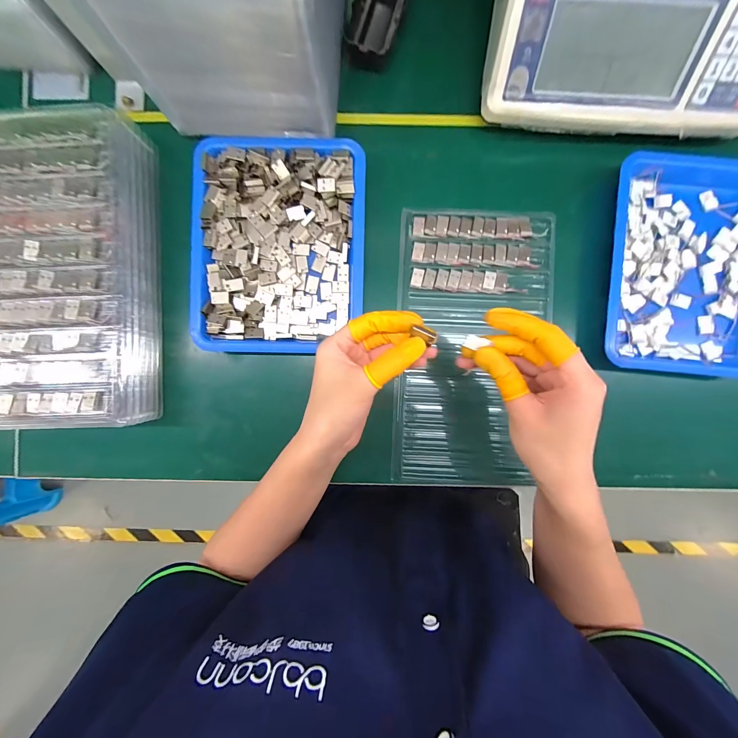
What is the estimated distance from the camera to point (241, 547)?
0.907 ft

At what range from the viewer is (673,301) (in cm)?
33.0

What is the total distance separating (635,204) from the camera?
1.059 ft

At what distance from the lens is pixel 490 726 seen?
15.0cm

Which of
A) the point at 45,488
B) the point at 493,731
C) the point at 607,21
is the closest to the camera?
the point at 493,731

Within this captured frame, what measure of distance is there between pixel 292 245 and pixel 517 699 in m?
0.38

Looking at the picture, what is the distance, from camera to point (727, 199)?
0.34m

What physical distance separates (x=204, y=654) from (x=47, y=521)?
147.6 centimetres

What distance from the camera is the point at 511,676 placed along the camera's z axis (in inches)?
6.81

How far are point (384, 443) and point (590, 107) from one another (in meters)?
0.39

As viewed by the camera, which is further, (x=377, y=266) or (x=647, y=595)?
(x=647, y=595)

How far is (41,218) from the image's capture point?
11.25 inches

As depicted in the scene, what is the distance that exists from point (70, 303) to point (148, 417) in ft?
0.41

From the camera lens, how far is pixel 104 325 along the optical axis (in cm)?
29.1

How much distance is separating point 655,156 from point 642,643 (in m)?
0.45

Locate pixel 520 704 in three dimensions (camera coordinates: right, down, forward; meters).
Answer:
(0.078, 0.173, 0.161)

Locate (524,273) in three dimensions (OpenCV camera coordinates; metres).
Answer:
(0.165, -0.101, 0.331)

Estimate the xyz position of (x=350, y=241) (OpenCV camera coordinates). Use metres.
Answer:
(-0.020, -0.132, 0.325)

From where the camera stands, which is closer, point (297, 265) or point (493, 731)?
point (493, 731)

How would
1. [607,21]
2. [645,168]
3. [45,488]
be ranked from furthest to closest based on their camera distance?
[45,488], [645,168], [607,21]

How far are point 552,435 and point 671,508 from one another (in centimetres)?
209.0

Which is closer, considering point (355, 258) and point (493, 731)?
point (493, 731)

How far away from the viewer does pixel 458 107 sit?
354mm
